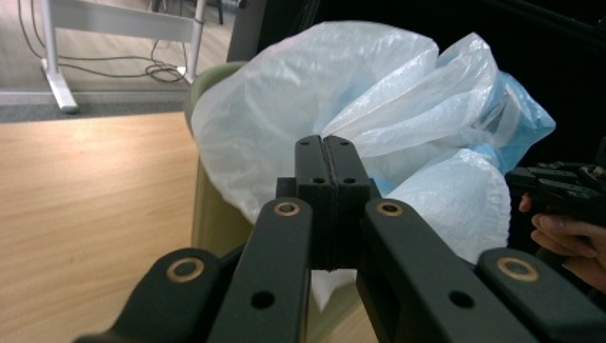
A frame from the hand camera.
How far into the scene is the surface at x=26, y=85, counting from the camera? Answer in a sentence.
That's 140.9 cm.
The surface at x=555, y=29 vs the surface at x=169, y=57: is the first one farther from the camera?
No.
How far is the surface at x=30, y=59 from me, looking through this camera? Answer in a sentence.
That's 157.9 cm.
distance the surface at x=257, y=149 and the surface at x=345, y=183
Tell me briefly.
Roughly 6.4 cm in a straight line.
Distance from the surface at x=555, y=29 to the surface at x=30, y=59? Tell me briefly.
Estimated: 226.3 cm.
Range to the surface at x=257, y=149? Tell me briefly.
13.8 cm from the camera.
